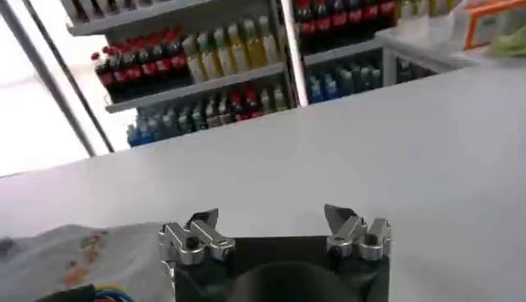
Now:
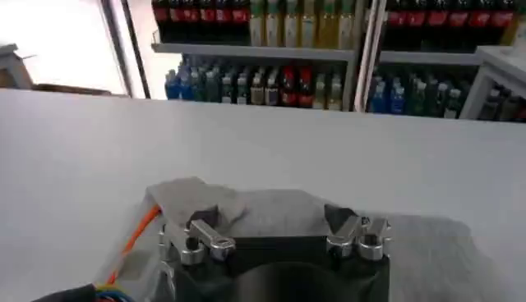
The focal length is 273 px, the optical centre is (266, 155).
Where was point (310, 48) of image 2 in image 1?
[246, 71]
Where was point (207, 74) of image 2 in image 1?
[164, 118]
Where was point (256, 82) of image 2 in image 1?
[209, 113]
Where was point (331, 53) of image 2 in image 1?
[265, 69]
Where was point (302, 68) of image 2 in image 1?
[245, 89]
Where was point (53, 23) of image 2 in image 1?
[0, 115]
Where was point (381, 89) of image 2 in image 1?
[317, 87]
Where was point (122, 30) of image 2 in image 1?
[73, 104]
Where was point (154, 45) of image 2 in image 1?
[107, 107]
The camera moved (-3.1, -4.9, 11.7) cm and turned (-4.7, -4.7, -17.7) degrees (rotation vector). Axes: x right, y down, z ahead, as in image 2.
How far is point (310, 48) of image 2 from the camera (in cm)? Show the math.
Match in image 1: (246, 71)
Lens distortion: small
Without the rotation = (246, 71) rotated by (4.7, 4.7, 17.7) degrees = (299, 47)
Shift in x = 299 − 310 = -11 px
Pixels from centre = 299 − 266 = 33 px
Depth = (focal length × move right − pixels from centre × move ahead) ÷ shift = (273 × (-3.1) − 33 × 11.7) ÷ (-11) = (-846.3 − 386.1) ÷ (-11) = -1232.4 ÷ (-11) = 112.0 cm
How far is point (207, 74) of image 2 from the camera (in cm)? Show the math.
Match in image 1: (164, 118)
Lens distortion: small
Without the rotation = (164, 118) rotated by (4.7, 4.7, 17.7) degrees = (206, 71)
Shift in y = 71 − 74 = -3 px, too small to triangulate
Estimated depth ≈ 127.5 cm
